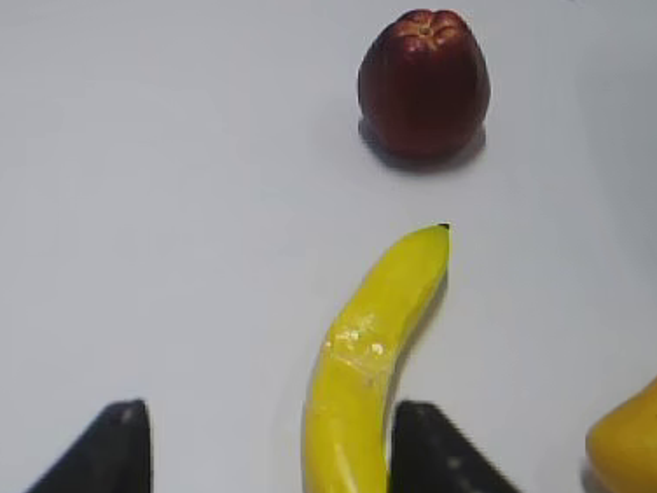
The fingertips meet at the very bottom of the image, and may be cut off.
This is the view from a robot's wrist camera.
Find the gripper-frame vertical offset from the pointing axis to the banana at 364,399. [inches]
down: 5.0 inches
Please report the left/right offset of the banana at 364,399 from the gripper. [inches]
right: 1.8 inches
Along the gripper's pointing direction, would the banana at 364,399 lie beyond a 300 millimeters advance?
no
